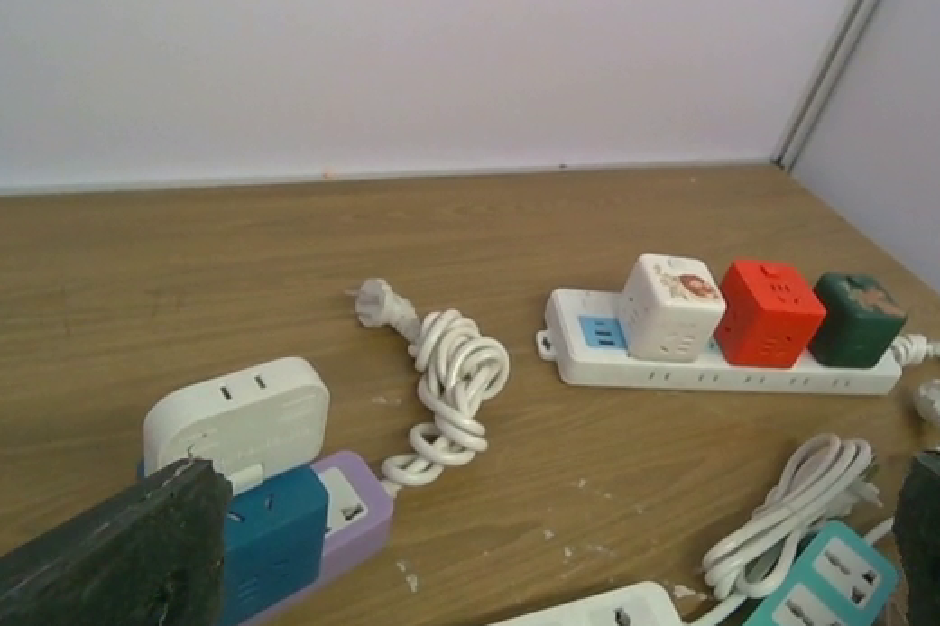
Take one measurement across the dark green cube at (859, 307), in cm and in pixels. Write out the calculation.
Physical size ≈ 7.5 cm
Edge pixels: (854, 366), (863, 275)
Apparent size = √((863 - 854)² + (366 - 275)²) = 91 px
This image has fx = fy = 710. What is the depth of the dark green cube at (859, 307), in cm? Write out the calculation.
Depth = focal length × physical size / apparent size = 710 × 7.5 / 91 = 58.5 cm
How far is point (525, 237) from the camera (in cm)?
65.9
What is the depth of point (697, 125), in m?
0.891
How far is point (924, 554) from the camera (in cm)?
8.7
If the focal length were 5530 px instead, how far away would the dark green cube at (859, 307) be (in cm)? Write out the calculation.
Depth = focal length × physical size / apparent size = 5530 × 7.5 / 91 = 455.8 cm
